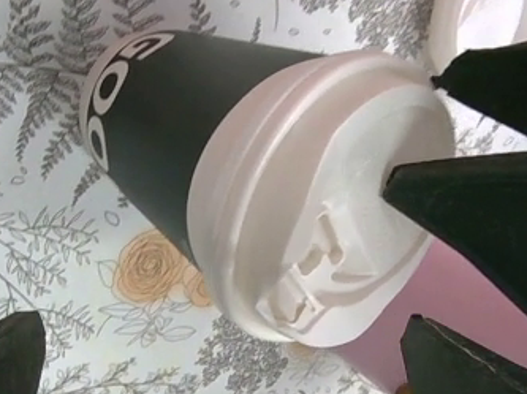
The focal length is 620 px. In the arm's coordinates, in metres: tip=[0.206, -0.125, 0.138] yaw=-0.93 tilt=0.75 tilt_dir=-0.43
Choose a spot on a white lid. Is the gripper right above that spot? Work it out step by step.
White lid: at (303, 253)
Spot straight below the gripper: (18, 172)
Error right in the picture ~ 0.025 m
Error up in the picture ~ 0.012 m, after correcting for the viewing angle (in raw pixels, the point is below the landing spot)
Picture right, in the arm's axes = (cos(yaw), sin(yaw)) = (cos(-0.93), sin(-0.93)) = (0.598, -0.802)
Picture up, in the arm's axes = (-sin(yaw), cos(yaw)) = (0.802, 0.598)
Move = error right * picture right + error up * picture up = 0.025 * (0.598, -0.802) + 0.012 * (0.802, 0.598) = (0.025, -0.013) m
Target = tip + move = (0.206, -0.125) + (0.025, -0.013) = (0.231, -0.138) m
Distance to move = sqrt(0.025**2 + (-0.013)**2) = 0.028 m
Lined up (within 0.02 m)? 0.028 >= 0.02, so no
